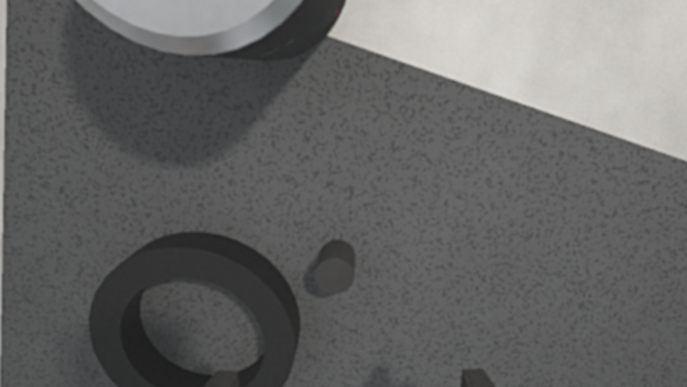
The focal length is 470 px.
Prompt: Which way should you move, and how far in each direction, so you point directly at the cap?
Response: Left: 0.008 meters / up: 0.015 meters

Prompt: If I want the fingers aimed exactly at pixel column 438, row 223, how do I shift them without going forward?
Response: Right: 0.044 meters / up: 0.028 meters

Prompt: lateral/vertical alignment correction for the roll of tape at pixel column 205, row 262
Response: Left: 0.073 meters / up: 0.016 meters

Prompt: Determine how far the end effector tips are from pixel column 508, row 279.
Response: 0.129 meters

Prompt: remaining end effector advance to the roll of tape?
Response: 0.073 meters

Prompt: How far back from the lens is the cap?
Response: 0.226 meters

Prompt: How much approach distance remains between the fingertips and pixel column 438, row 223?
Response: 0.097 meters

